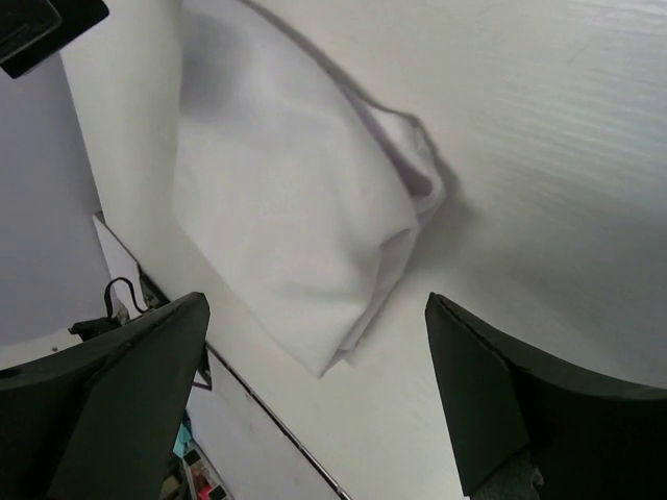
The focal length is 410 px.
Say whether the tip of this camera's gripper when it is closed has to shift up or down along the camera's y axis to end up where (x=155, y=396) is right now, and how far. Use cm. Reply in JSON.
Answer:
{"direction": "down", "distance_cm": 2.0}

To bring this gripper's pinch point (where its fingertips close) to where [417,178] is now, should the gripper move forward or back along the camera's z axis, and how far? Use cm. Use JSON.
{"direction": "forward", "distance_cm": 7.1}

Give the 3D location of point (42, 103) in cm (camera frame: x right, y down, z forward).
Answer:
(-46.6, -24.4, 64.5)

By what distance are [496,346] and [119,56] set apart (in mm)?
507

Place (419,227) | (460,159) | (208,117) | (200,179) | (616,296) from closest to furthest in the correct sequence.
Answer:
(616,296)
(460,159)
(419,227)
(208,117)
(200,179)

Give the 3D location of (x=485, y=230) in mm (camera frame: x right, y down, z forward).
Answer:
(76, -13, 205)

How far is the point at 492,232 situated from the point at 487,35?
89 mm

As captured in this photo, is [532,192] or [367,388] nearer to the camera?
[532,192]

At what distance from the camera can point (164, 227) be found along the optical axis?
0.54 m

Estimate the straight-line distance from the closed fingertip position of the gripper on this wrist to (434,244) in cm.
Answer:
10.5

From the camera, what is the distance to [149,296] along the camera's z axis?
68.9 cm

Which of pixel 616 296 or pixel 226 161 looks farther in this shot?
pixel 226 161

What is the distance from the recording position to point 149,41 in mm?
382

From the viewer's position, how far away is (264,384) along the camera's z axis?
49.2cm

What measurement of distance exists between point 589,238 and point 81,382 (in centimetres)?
18.5

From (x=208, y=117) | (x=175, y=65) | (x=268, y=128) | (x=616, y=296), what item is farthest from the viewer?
(x=175, y=65)

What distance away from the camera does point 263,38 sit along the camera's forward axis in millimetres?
239

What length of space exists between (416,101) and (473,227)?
7.0 centimetres

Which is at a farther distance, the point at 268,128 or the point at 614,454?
the point at 268,128

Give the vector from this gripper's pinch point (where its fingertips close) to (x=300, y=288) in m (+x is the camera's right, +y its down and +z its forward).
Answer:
(-0.016, 0.005, 0.129)

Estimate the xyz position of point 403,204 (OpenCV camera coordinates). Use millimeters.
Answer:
(37, -27, 216)

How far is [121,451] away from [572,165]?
18.2 cm

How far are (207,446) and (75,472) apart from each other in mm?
881

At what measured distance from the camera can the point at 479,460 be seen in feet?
0.32

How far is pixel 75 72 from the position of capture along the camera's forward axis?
1.873 feet

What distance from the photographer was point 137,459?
0.10 meters

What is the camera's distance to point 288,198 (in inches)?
10.26
